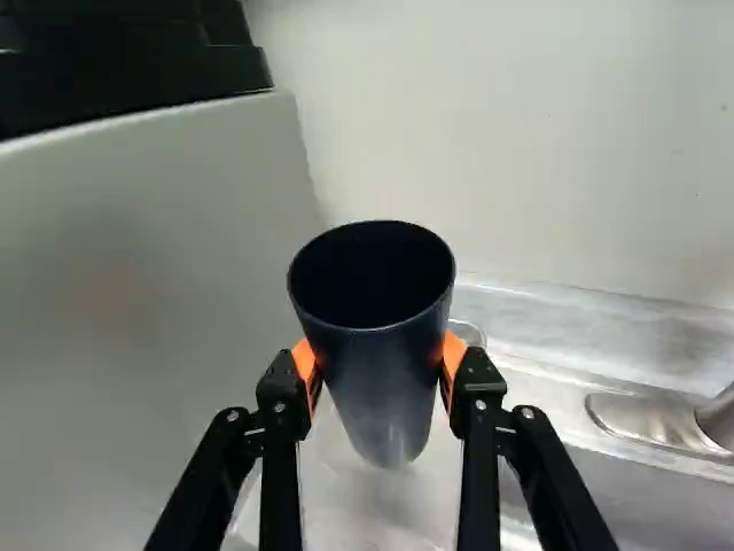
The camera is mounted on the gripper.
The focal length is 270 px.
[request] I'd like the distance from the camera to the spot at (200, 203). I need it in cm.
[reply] 19.6 cm
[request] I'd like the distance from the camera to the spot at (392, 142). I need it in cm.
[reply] 32.9 cm
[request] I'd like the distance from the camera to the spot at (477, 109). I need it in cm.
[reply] 28.2 cm
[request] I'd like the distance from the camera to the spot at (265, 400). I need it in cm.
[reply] 11.9 cm
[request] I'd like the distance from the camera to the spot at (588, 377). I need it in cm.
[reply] 35.5 cm
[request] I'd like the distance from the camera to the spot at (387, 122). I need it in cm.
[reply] 31.8 cm
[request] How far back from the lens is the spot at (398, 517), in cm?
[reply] 25.1 cm
